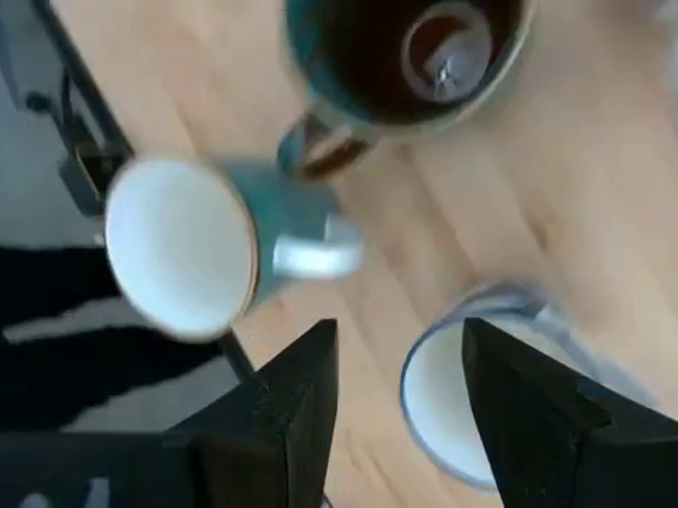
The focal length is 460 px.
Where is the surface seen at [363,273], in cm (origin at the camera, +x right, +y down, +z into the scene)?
(1.8, 1.3, 32.0)

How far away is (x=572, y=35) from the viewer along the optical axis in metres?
0.241

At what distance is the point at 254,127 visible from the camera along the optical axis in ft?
1.083

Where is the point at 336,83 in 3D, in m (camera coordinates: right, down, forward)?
(-0.001, -0.077, 0.207)

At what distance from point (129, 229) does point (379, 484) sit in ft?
0.864

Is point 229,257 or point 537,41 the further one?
point 537,41

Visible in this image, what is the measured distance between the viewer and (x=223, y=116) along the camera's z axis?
33.8 cm

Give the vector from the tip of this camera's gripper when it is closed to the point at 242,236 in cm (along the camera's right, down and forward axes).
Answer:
(-6.0, -2.7, 10.3)

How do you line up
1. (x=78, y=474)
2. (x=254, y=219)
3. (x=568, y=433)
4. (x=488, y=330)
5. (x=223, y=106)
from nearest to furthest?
(x=78, y=474) → (x=568, y=433) → (x=488, y=330) → (x=254, y=219) → (x=223, y=106)

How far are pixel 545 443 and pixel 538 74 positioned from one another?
0.240 meters

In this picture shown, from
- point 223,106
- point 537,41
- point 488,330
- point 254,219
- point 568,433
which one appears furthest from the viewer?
point 223,106

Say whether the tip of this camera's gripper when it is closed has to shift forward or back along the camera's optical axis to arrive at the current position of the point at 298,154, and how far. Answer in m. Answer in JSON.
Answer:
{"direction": "forward", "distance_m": 0.100}

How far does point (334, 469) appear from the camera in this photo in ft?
1.206

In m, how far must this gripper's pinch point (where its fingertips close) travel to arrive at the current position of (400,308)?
0.209

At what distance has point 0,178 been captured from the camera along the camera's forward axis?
142.9 centimetres

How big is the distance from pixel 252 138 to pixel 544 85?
196mm

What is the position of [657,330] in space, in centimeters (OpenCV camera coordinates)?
(18.4, 4.4, 25.3)

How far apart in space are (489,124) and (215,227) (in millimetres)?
168

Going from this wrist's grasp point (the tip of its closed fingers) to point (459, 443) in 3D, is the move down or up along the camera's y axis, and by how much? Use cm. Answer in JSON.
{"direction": "down", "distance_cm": 6.5}

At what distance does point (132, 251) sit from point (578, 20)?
26.4cm

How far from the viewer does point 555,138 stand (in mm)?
254

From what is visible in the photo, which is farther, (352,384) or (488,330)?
(352,384)

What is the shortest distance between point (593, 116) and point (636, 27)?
47 mm

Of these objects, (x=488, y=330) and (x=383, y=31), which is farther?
(x=383, y=31)

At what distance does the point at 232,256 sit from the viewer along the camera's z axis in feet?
0.705

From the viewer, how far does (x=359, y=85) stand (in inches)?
8.91

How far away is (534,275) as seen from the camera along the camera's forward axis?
275mm
